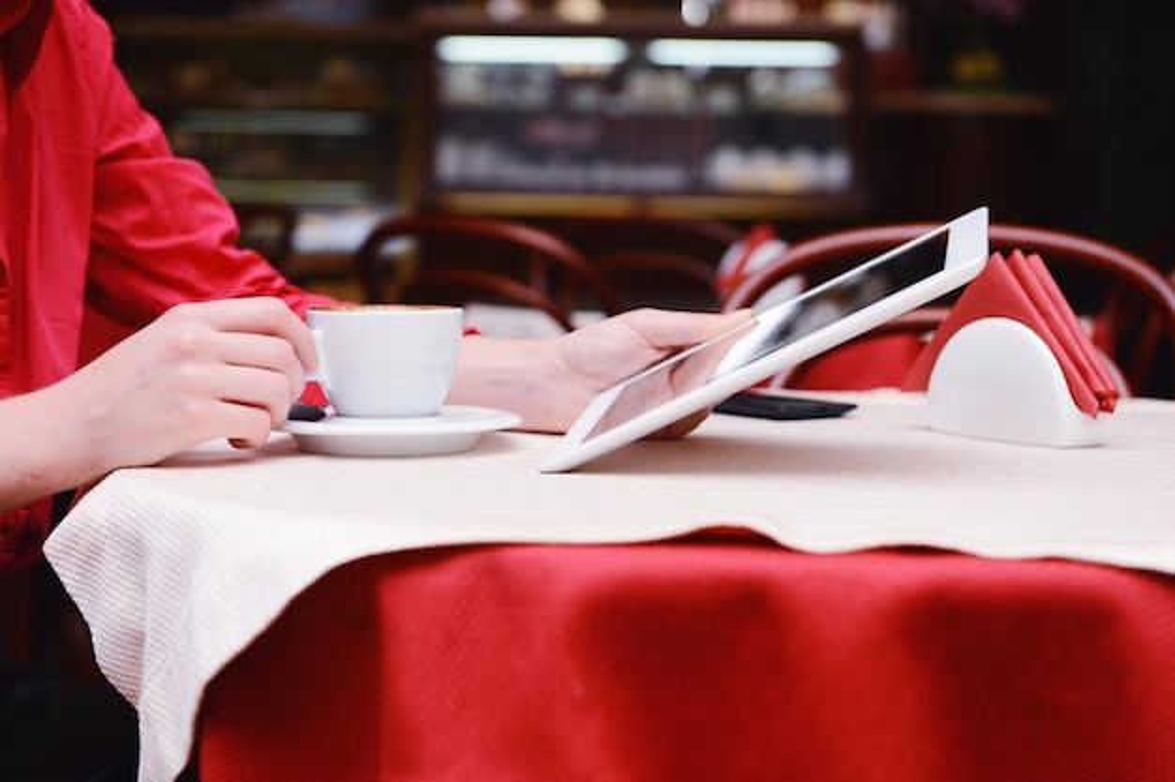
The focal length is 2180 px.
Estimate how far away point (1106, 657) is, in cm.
91.6
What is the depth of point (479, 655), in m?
0.93
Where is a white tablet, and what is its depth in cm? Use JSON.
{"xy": [779, 338], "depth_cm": 109.5}
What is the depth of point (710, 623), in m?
0.92
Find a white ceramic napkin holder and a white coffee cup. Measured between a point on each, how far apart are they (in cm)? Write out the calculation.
White ceramic napkin holder: pixel (1007, 389), depth ≈ 125.1 cm
White coffee cup: pixel (385, 357), depth ≈ 118.5 cm
Offset in the image plane ≈ 35.1 cm
Depth offset = 125.1 − 118.5 = 6.6 cm
Straight-line distance = √(offset in the image plane² + depth offset²) = √(35.1² + 6.6²) = 35.7 cm
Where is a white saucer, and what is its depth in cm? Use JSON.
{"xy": [398, 432], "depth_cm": 114.3}
